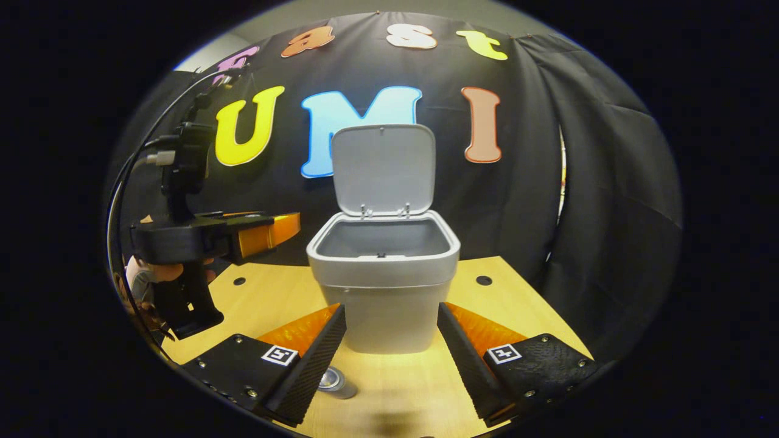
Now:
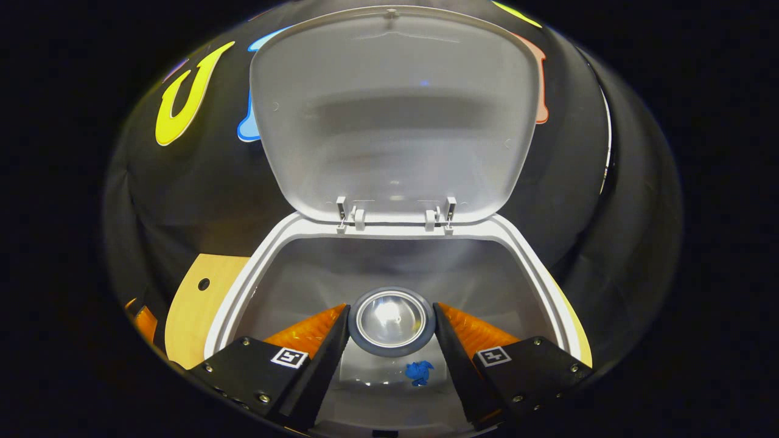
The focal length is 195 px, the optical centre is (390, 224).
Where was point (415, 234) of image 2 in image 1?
[393, 219]
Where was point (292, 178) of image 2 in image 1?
[343, 195]
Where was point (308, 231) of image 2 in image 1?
[346, 219]
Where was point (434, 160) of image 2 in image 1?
[399, 187]
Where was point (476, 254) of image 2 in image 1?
[425, 230]
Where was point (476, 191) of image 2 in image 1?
[418, 199]
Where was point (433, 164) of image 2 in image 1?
[398, 189]
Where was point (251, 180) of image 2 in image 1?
[298, 202]
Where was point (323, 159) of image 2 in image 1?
[357, 187]
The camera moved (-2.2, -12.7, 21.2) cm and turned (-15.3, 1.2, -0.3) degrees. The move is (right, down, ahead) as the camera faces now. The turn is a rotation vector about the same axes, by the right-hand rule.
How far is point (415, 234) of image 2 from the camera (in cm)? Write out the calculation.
Same point in image 1: (393, 219)
Lens distortion: small
With the camera's turn undone = (393, 219) rotated by (15.3, -1.2, 0.3) degrees = (389, 165)
Parallax in y = 165 - 234 = -69 px
Pixels from centre = 165 - 224 = -59 px
Depth = (focal length × move down - pixels from centre × move ahead) / parallax = (195 × (-12.7) - (-59) × 21.2) / (-69) = (-2476.5 - (-1250.8)) / (-69) = -1225.7 / (-69) = 17.8 cm
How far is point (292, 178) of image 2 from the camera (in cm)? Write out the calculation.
Same point in image 1: (343, 195)
Lens distortion: too large to triangulate
Depth ≈ 14.7 cm
